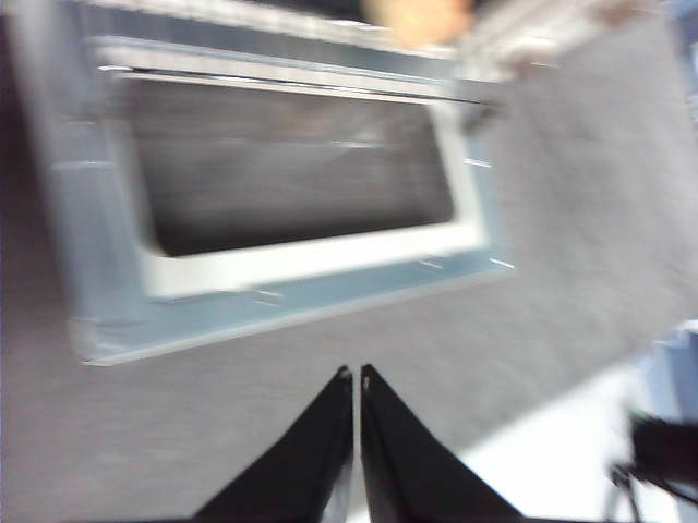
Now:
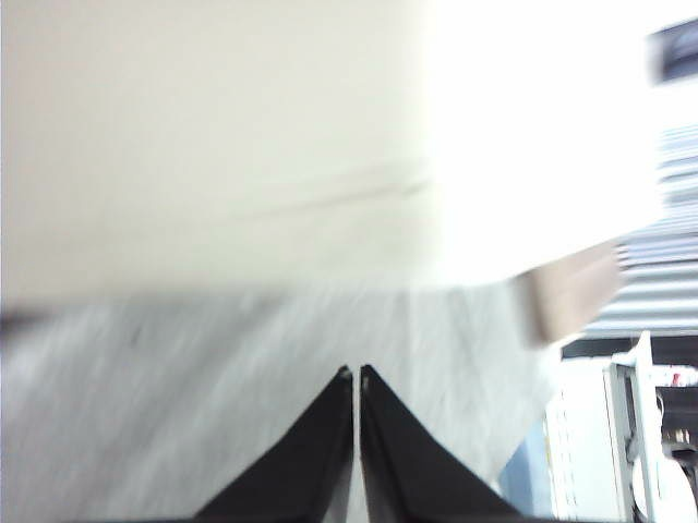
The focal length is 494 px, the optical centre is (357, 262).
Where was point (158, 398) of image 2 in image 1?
[212, 167]
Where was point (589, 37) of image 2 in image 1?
out of view
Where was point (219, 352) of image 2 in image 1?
[268, 145]
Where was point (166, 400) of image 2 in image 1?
[219, 171]
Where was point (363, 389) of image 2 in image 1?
on the gripper
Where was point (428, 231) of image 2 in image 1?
out of view
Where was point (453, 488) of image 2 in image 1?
on the gripper
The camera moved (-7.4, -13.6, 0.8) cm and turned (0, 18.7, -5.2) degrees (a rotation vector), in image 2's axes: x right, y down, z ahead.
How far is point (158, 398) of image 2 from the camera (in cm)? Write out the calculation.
Match in image 1: (212, 167)
Lens distortion: small
With the camera's turn undone = (212, 167) rotated by (0, -18.7, 5.2) degrees = (22, 128)
Disparity in y = 128 − 398 = -270 px
Pixels from centre = 128 − 262 = -134 px
Depth = (focal length × move down − pixels from centre × move ahead) ÷ disparity = (494 × (-13.6) − (-134) × 0.8) ÷ (-270) = (-6718.4 − (-107.2)) ÷ (-270) = -6611.2 ÷ (-270) = 24.5 cm
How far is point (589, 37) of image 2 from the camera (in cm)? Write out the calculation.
Match in image 1: out of view, so can't triangulate
Estimated depth ≈ 13.3 cm
